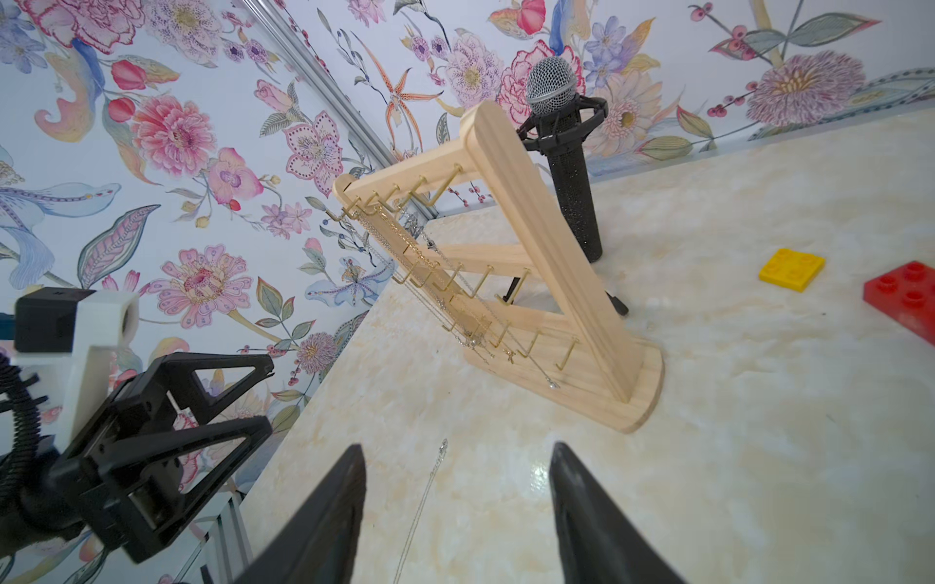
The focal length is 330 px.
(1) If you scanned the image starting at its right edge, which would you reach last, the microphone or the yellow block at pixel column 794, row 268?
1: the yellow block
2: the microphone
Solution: 2: the microphone
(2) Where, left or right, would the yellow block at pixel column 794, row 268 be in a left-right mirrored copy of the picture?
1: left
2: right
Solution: 1: left
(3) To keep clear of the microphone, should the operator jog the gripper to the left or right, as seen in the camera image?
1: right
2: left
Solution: 2: left
